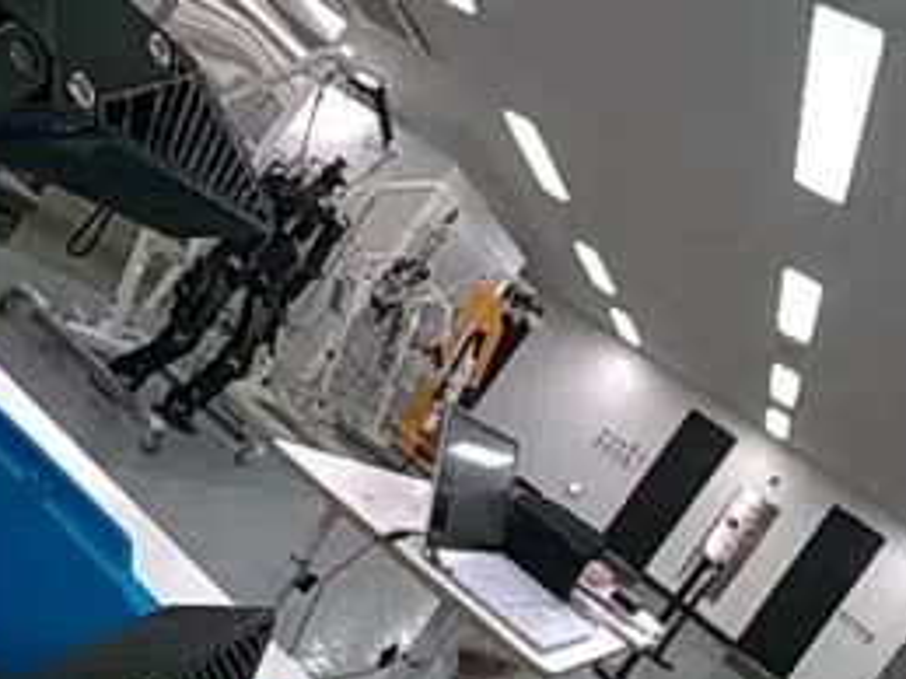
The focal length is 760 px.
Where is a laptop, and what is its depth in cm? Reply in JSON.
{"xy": [473, 463], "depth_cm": 132.2}
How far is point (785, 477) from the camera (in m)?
8.262
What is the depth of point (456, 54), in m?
5.134
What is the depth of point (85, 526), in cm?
30.9
